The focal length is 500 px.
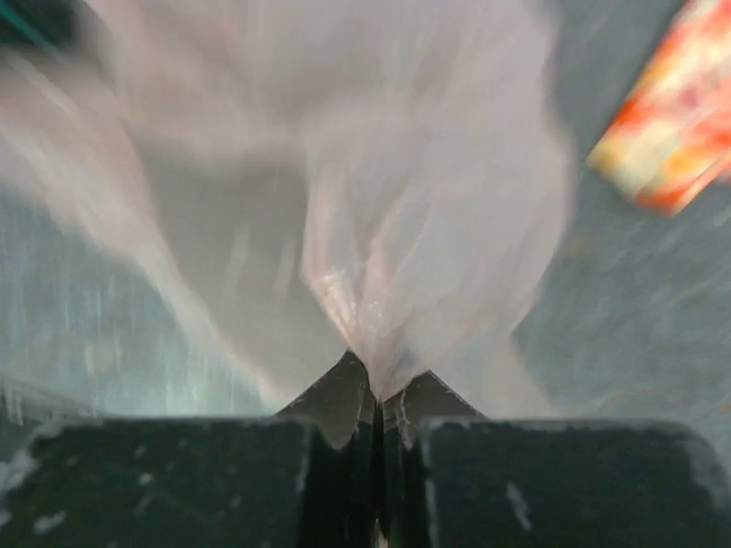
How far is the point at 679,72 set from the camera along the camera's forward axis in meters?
0.368

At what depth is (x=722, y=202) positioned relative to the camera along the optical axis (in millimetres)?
399

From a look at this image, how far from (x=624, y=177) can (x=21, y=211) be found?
19.64 inches

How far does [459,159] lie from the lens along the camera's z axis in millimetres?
402

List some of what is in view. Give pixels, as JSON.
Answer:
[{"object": "bag", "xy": [384, 194]}]

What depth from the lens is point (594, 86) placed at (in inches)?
16.03

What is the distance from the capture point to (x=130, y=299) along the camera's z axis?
1.375 ft

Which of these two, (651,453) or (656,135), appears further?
(656,135)

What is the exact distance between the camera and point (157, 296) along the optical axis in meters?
0.418

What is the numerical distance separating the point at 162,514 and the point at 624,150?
42.5cm

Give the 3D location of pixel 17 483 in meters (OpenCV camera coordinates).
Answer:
(-0.023, 0.014, 0.033)

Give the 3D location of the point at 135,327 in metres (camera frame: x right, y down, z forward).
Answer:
(-0.192, 0.044, 0.418)

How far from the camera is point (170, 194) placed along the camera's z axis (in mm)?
422

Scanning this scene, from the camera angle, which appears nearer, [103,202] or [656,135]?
[656,135]

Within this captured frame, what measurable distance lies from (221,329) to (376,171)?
0.182 meters

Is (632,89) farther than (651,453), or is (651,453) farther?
(632,89)

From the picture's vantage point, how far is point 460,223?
398mm

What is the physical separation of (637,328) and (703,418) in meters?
0.092
